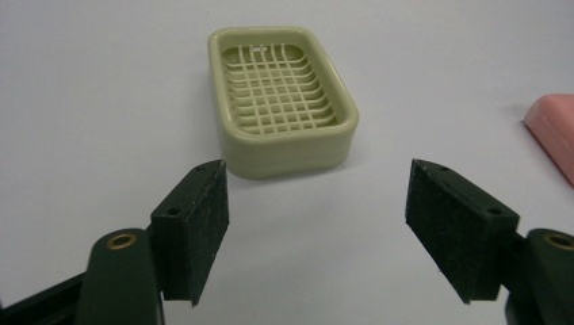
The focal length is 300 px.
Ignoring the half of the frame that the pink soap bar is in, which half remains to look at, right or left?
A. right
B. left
B.
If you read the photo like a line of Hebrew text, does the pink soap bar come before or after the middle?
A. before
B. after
A.
